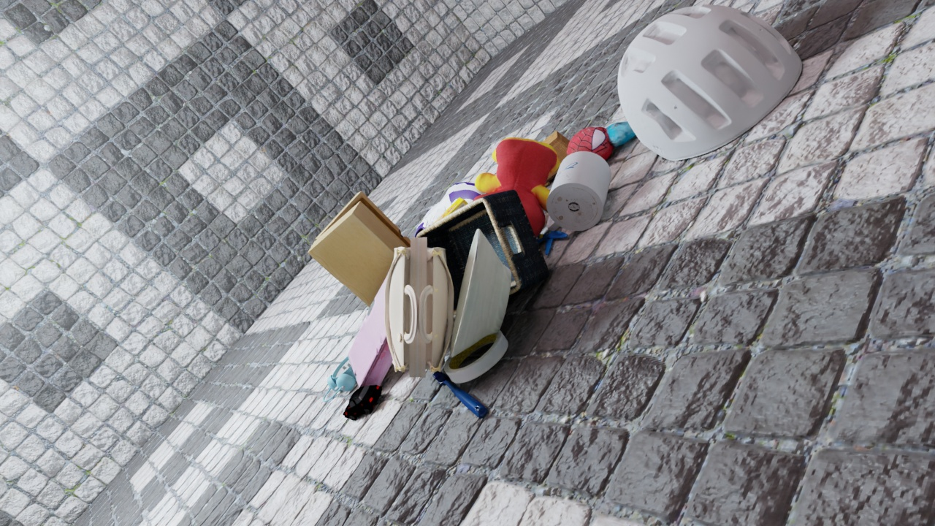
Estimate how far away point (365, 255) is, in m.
1.120
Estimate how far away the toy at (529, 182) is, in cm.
110.3
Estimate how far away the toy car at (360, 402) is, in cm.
111.5
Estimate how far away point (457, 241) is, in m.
0.983
